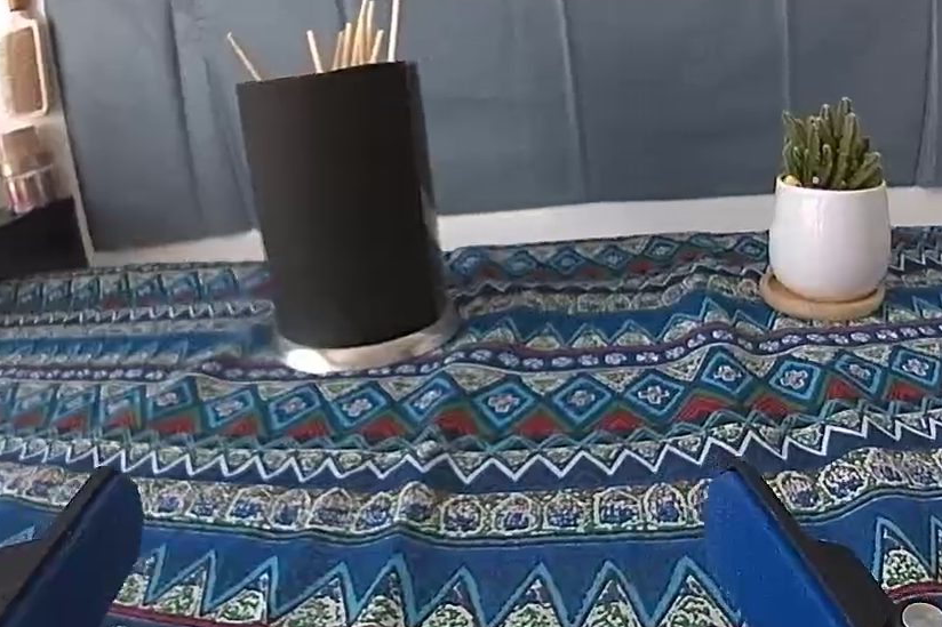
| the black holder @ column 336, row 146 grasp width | 10.0 cm |
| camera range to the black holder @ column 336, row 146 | 36.4 cm |
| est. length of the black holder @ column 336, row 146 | 15.2 cm |
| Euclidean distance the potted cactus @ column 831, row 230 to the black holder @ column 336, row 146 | 27.8 cm |
